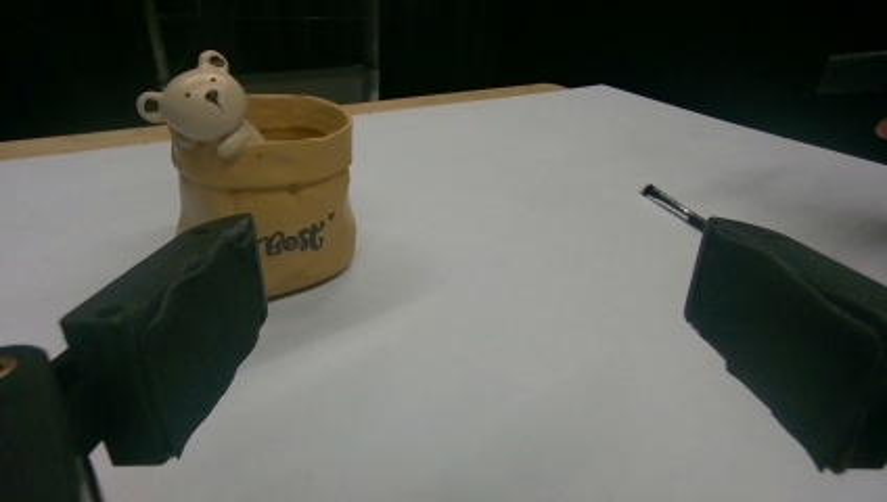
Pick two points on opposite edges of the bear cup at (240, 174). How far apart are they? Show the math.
Physical size: about 7.4 cm
Endpoints: (181, 195), (349, 138)
Size in the image = sqrt((349 - 181)^2 + (195 - 138)^2) = 177 px
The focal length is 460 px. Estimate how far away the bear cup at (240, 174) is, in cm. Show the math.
Distance = focal length * physical size / size in the image = 460 * 7.4 / 177 = 19.2 cm
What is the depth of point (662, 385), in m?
0.19
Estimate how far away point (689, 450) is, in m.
0.16
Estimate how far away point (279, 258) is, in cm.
20.0
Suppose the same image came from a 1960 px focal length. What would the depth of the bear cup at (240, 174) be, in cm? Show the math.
Distance = focal length * physical size / size in the image = 1960 * 7.4 / 177 = 81.9 cm
